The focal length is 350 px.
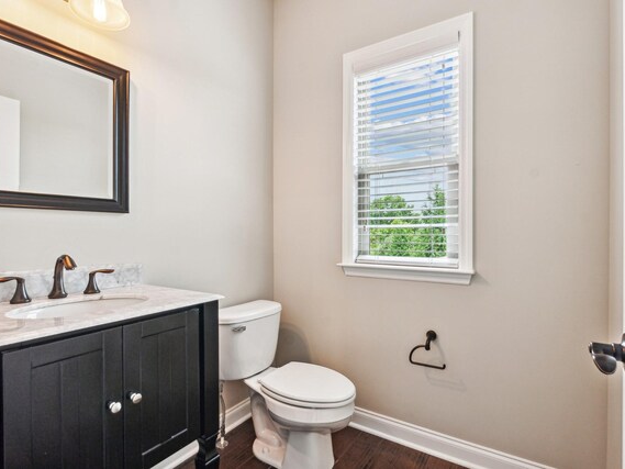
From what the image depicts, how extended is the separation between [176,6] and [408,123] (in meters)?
1.32

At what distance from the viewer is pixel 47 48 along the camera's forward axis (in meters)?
1.30

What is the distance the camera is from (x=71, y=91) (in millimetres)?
1385

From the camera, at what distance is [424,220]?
6.09ft

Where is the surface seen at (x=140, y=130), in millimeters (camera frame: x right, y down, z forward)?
(-785, -475, 1589)

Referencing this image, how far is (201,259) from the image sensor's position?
1866 mm

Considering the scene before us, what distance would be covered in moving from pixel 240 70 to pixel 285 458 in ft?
6.90

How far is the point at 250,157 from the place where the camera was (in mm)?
2183

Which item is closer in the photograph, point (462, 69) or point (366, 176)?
point (462, 69)

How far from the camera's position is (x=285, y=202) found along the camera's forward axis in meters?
2.30

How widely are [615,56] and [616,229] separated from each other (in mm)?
632

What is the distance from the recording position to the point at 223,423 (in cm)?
190

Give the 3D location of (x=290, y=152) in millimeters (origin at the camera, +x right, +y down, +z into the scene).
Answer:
(-143, -536, 2282)

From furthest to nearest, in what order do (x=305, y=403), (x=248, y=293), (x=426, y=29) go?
1. (x=248, y=293)
2. (x=426, y=29)
3. (x=305, y=403)

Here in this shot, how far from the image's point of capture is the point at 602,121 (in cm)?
143

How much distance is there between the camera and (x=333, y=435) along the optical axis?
1.96m

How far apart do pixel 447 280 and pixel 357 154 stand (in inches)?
33.9

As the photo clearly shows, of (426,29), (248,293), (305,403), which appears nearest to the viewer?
(305,403)

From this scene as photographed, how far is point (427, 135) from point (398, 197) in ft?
1.15

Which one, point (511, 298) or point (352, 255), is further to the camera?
point (352, 255)

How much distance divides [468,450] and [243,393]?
49.4 inches

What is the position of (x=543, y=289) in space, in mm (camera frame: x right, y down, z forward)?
(1012, 241, 1552)

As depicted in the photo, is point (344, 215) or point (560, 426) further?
point (344, 215)
